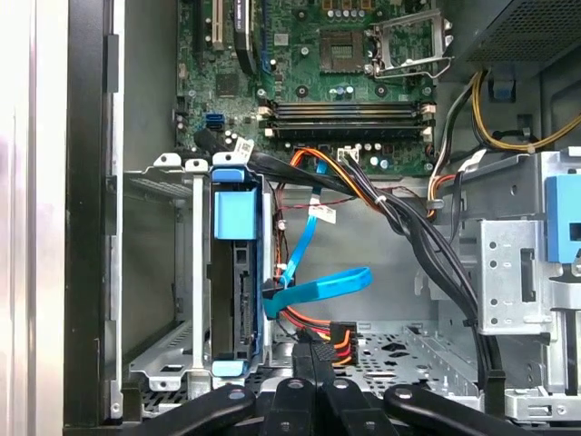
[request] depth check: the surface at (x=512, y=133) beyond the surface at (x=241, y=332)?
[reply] Yes
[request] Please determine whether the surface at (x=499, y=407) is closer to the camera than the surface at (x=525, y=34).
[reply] Yes
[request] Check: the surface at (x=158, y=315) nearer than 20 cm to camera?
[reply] No
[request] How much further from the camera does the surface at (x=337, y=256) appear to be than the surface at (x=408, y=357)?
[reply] Approximately 7.9 cm
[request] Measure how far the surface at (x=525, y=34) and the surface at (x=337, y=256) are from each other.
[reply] Approximately 23.4 cm
